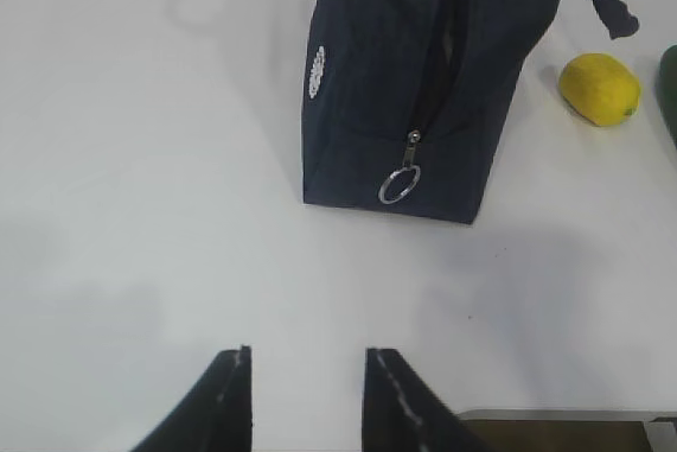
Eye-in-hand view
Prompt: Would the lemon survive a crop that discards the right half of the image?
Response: no

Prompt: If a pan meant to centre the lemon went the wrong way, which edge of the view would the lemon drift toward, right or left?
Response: right

